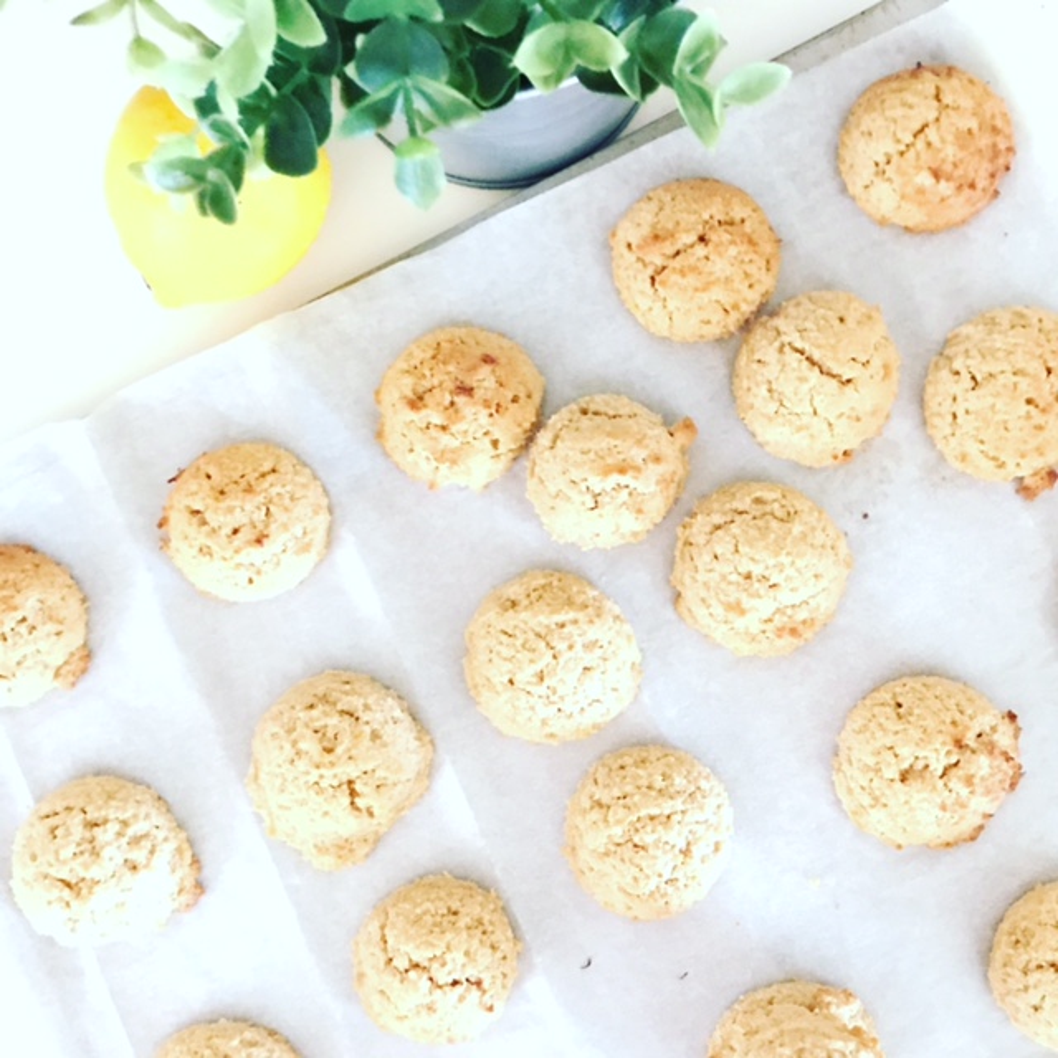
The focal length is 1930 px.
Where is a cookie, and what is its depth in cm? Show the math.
Position in the image: (338, 767)
Endpoints: (300, 852), (376, 680)
Size in the image = √((376 − 300)² + (852 − 680)²) = 188 px
Actual size ≈ 5.3 cm
Depth = focal length × actual size / size in the image = 1930 × 5.3 / 188 = 54.4 cm
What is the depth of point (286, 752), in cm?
54.6
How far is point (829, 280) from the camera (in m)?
0.556
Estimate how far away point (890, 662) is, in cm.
55.7
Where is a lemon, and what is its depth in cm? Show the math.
Position in the image: (194, 237)
Endpoints: (106, 167), (296, 262)
Size in the image = √((296 − 106)² + (262 − 167)²) = 212 px
Actual size ≈ 5.7 cm
Depth = focal length × actual size / size in the image = 1930 × 5.7 / 212 = 51.9 cm
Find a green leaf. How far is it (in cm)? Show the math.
Position in the image: (566, 52)
Endpoints: (513, 61), (624, 45)
Size in the image = √((624 − 513)² + (61 − 45)²) = 112 px
Actual size ≈ 2.4 cm
Depth = focal length × actual size / size in the image = 1930 × 2.4 / 112 = 41.4 cm
